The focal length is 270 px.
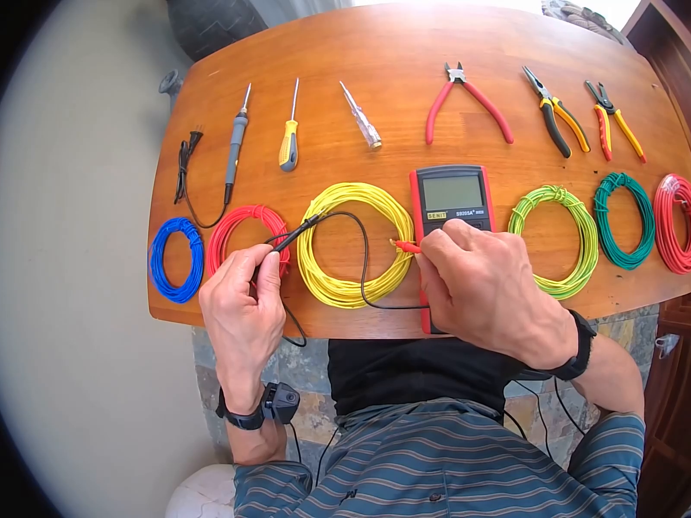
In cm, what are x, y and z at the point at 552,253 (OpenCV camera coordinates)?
(24.8, -0.7, 24.8)

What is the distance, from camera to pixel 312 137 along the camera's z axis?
33.4 cm

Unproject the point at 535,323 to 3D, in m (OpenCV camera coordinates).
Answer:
(0.145, 0.051, 0.161)

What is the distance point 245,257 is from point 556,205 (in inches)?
14.15

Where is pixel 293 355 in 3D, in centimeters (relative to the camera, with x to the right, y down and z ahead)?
(-23.7, 42.4, 110.3)

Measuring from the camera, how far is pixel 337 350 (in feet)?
1.666

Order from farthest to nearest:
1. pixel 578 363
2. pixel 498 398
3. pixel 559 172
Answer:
pixel 498 398
pixel 559 172
pixel 578 363

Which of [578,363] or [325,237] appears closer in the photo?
[578,363]

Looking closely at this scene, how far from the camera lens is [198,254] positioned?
0.359 metres

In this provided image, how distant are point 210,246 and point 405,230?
270mm

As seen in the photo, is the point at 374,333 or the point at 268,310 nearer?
the point at 268,310

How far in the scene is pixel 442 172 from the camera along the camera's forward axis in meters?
0.258

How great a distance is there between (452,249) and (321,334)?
0.661 ft

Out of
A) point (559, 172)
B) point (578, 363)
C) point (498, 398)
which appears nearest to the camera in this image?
point (578, 363)

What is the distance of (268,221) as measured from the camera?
1.064 ft

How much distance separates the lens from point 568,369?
15.3 centimetres

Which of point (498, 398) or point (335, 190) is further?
point (498, 398)

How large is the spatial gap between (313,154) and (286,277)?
165 millimetres

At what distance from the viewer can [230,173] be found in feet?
1.163

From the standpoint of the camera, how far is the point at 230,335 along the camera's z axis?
207mm

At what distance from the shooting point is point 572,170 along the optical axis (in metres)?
0.242

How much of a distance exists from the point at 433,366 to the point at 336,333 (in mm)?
229

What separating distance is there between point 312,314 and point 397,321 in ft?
0.340
